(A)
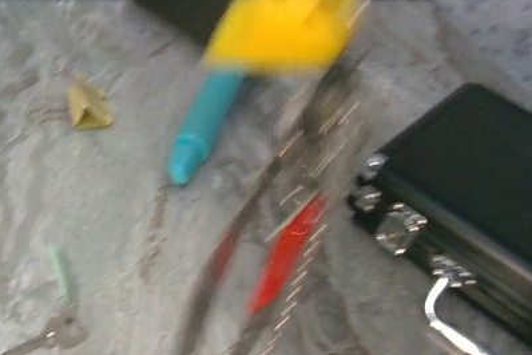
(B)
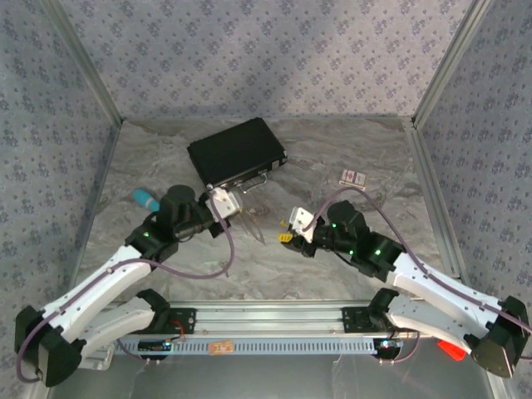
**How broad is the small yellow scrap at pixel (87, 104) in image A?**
1.4 in

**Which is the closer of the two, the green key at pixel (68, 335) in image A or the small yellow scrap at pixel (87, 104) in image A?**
The green key

